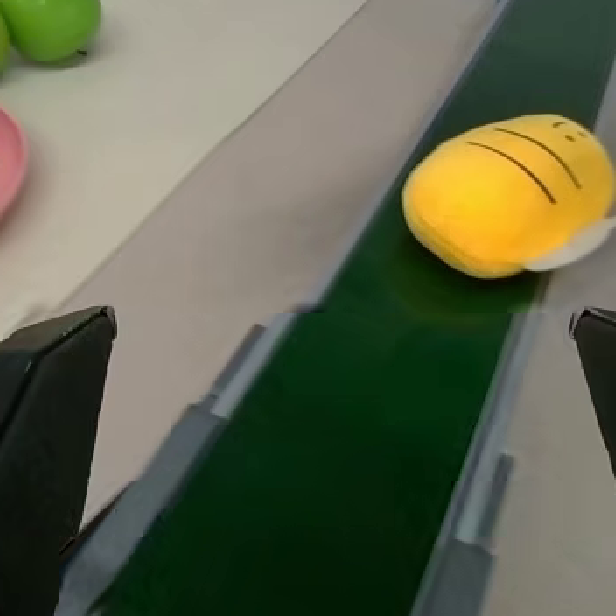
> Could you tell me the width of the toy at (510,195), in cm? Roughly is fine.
6 centimetres wide.
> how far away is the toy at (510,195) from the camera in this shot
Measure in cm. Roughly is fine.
Maybe 28 centimetres.
